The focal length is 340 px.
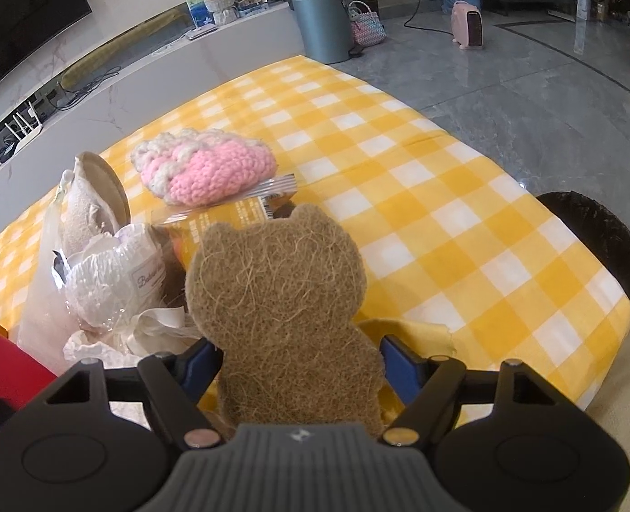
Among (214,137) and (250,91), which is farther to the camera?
(250,91)

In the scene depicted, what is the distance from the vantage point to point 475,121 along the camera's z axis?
88.8cm

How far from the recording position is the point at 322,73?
1.285 ft

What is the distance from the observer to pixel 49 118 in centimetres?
117.2

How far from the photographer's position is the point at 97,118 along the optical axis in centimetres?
120.0

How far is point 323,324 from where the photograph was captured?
0.355 ft

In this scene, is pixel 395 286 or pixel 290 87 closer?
pixel 395 286

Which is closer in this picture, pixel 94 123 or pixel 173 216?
pixel 173 216

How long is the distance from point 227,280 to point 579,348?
186mm

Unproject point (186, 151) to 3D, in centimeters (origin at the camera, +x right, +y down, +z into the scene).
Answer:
(-7.1, -5.9, 17.3)

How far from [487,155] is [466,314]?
2.568ft

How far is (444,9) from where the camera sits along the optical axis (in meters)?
1.649

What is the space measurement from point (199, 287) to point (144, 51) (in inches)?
69.61

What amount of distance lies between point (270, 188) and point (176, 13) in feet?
5.519

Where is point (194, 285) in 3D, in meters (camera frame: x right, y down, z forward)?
(-0.039, 0.009, 0.104)

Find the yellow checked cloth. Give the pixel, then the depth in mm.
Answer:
(443, 208), 219 mm

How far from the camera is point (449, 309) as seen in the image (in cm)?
17.7

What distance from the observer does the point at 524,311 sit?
16.4 cm
